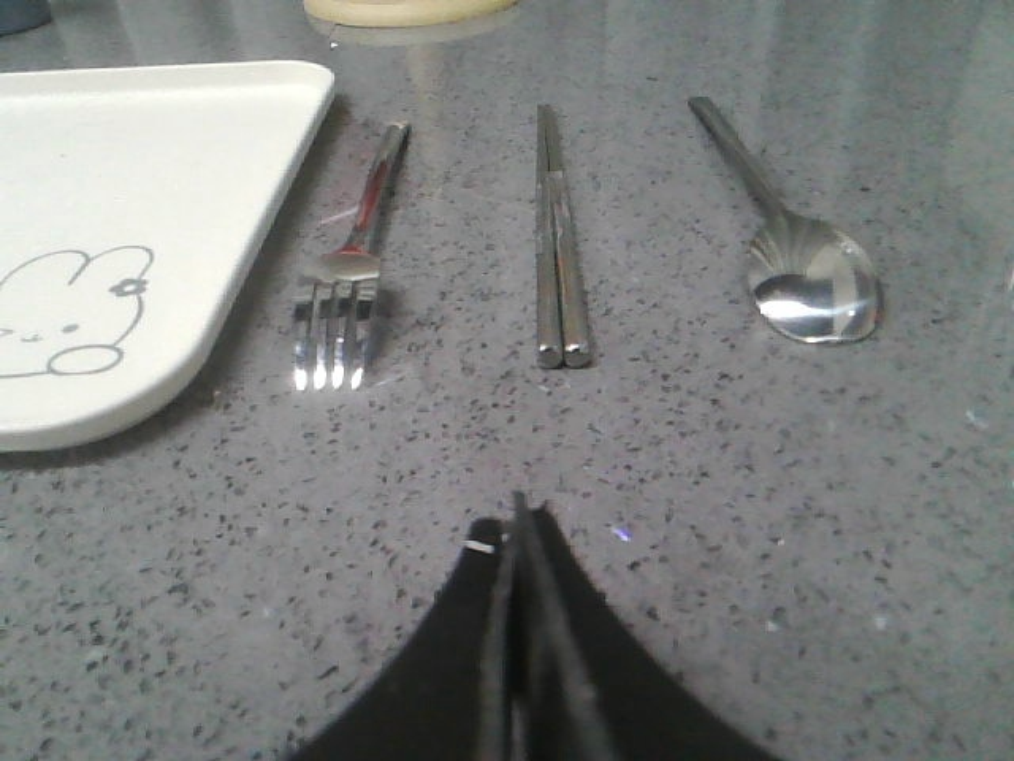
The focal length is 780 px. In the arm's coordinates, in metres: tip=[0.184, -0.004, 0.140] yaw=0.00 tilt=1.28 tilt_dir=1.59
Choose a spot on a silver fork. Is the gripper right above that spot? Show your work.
Silver fork: at (346, 270)
Spot straight below the gripper: (539, 698)
Offset right in the image ≈ -0.051 m
Offset up in the image ≈ 0.130 m
Image right, in the arm's axes = (cos(yaw), sin(yaw)) = (cos(0.00), sin(0.00)) = (1.000, 0.000)
Image up, in the arm's axes = (-sin(yaw), cos(yaw)) = (0.000, 1.000)
Move = offset right × image right + offset up × image up = -0.051 × (1.000, 0.000) + 0.130 × (0.000, 1.000) = (-0.051, 0.130) m
Goal = tip + move = (0.184, -0.004) + (-0.051, 0.130) = (0.133, 0.126) m
Length of the move = √((-0.051)² + 0.130²) = 0.140 m
Lined up (within 0.02 m)? 0.140 ≥ 0.02, so no
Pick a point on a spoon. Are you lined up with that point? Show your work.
Spoon: at (792, 238)
Spot straight below the gripper: (539, 698)
Offset right in the image ≈ 0.088 m
Offset up in the image ≈ 0.150 m
Image right, in the arm's axes = (cos(yaw), sin(yaw)) = (cos(0.00), sin(0.00)) = (1.000, 0.000)
Image up, in the arm's axes = (-sin(yaw), cos(yaw)) = (0.000, 1.000)
Move = offset right × image right + offset up × image up = 0.088 × (1.000, 0.000) + 0.150 × (0.000, 1.000) = (0.088, 0.150) m
Goal = tip + move = (0.184, -0.004) + (0.088, 0.150) = (0.272, 0.146) m
Length of the move = √(0.088² + 0.150²) = 0.174 m
Lined up (within 0.02 m)? 0.174 ≥ 0.02, so no
